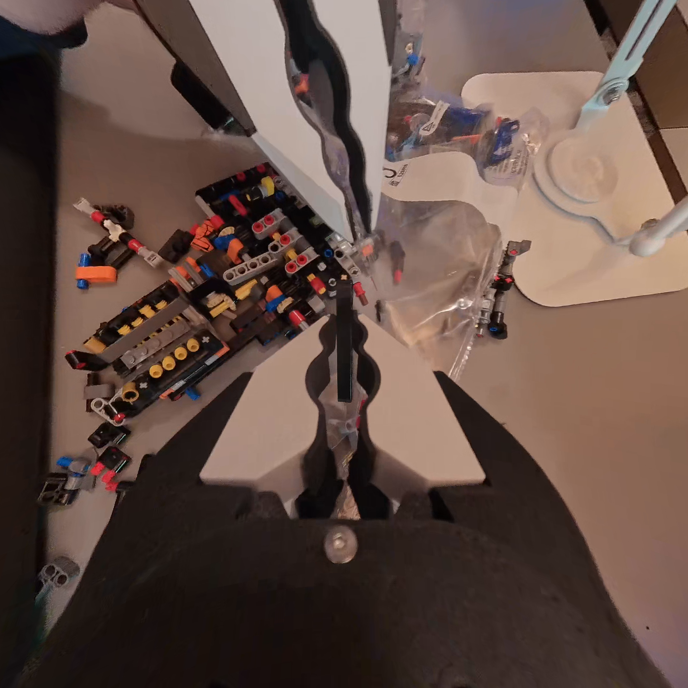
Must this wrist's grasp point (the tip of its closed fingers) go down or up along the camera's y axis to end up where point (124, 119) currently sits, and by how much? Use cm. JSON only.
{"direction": "up", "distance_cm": 16.0}

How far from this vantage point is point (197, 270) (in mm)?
198

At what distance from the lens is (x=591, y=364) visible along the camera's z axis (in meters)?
0.219

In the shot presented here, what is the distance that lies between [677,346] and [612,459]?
0.112 m

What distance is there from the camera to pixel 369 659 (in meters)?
0.038

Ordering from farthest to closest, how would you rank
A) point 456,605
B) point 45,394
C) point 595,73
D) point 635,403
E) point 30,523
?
point 595,73, point 635,403, point 45,394, point 30,523, point 456,605

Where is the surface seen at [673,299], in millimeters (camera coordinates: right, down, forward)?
(272, -37, 238)

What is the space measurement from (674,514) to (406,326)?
0.738 ft

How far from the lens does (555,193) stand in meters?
0.241

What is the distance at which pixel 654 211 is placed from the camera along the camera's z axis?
250mm

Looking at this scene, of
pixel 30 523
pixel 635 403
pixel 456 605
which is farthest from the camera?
pixel 635 403

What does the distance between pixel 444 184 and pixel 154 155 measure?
0.218m

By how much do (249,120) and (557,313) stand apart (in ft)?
0.793

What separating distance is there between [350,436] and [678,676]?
9.80 inches

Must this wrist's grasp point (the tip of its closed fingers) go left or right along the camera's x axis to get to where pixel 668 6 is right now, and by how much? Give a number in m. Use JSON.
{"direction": "right", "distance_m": 0.222}

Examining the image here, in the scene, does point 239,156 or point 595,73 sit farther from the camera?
point 595,73

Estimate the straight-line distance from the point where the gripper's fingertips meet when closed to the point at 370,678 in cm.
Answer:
12.9

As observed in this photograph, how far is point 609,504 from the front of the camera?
0.198m

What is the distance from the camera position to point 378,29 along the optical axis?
109 millimetres

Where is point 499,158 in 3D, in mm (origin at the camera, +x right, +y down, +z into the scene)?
(122, -146, 226)

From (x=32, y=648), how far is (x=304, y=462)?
0.697 feet

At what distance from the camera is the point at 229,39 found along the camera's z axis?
0.314 ft

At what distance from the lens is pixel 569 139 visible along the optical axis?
0.817 feet

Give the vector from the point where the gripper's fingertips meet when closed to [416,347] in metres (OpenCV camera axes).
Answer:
(0.052, 0.017, 0.056)

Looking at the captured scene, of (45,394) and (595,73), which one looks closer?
(45,394)

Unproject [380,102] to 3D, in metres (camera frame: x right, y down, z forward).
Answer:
(0.016, -0.102, 0.122)
